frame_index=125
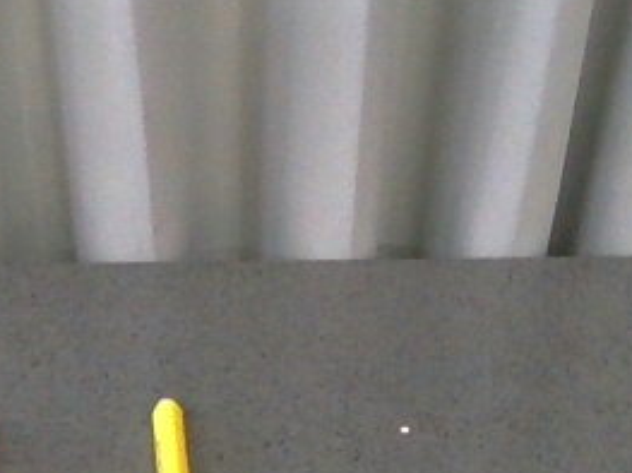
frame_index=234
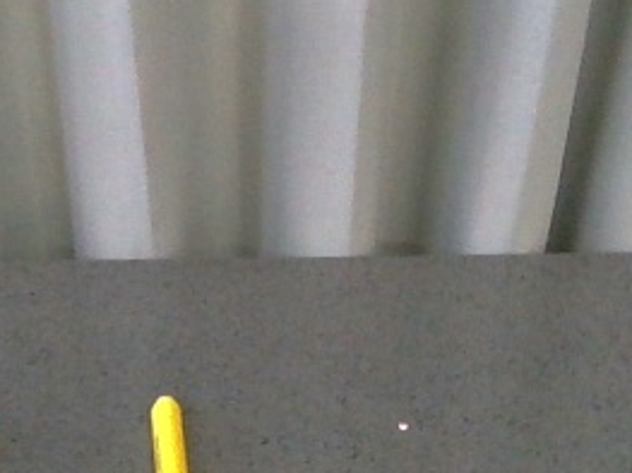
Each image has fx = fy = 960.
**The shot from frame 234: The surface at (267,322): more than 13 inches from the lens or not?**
Yes.

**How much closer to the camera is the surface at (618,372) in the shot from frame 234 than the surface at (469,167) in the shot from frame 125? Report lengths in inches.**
4.0 inches.

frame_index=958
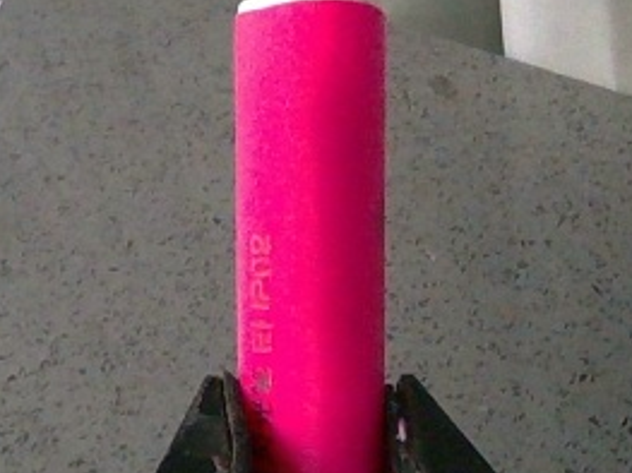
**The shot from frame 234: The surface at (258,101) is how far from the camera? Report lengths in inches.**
25.7 inches.

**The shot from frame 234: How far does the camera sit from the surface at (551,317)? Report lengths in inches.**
24.6 inches.

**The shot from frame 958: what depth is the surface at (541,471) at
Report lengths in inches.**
10.8 inches.

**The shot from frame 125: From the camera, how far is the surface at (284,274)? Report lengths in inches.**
25.7 inches.

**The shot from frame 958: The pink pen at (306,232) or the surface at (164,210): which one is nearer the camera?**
The pink pen at (306,232).

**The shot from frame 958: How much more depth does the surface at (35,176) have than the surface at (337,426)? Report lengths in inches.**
11.8 inches.

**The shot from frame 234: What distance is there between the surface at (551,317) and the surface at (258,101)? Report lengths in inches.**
9.3 inches.

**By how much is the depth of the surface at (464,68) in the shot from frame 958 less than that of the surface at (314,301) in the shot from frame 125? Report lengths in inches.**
9.4 inches.

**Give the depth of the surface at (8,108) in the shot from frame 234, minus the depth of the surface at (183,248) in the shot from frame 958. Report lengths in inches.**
11.4 inches.

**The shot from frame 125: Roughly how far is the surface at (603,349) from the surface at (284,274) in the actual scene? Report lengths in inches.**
8.1 inches.

